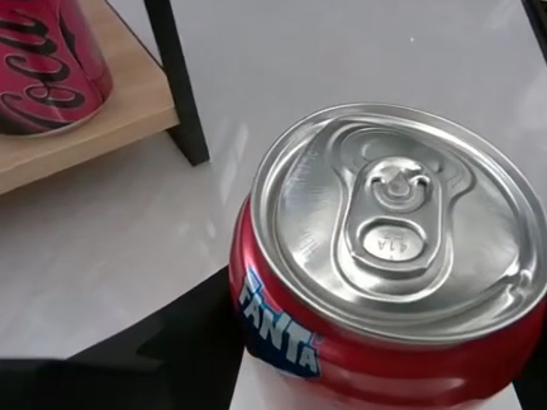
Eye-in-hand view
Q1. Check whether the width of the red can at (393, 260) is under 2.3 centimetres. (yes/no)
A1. no

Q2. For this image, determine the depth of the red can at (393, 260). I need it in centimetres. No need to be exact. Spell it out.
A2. seven centimetres

